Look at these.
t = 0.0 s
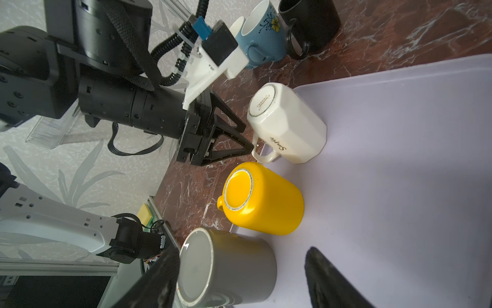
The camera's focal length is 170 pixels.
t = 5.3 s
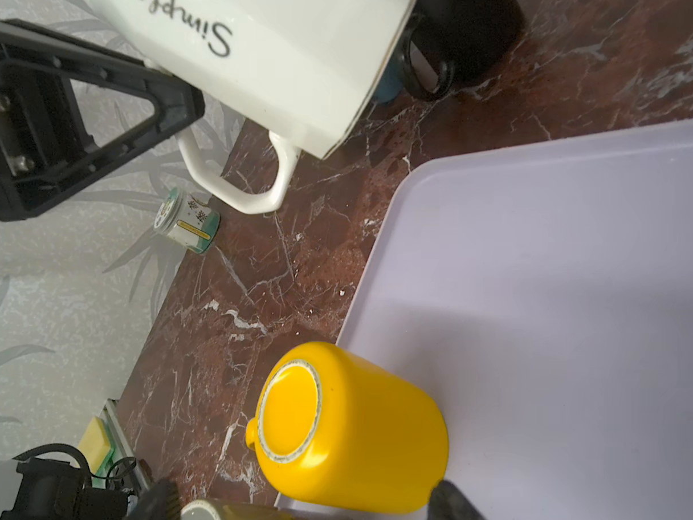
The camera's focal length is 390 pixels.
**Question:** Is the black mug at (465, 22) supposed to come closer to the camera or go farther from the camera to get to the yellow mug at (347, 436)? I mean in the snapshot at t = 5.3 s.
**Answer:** closer

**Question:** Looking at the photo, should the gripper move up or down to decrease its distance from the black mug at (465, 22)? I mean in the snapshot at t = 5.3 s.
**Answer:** up

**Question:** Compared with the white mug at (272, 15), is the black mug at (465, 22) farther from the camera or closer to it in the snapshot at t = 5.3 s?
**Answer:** farther

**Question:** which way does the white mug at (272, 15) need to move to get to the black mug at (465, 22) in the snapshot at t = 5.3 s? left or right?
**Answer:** right

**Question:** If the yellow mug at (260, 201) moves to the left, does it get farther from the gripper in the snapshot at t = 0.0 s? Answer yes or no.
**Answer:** no

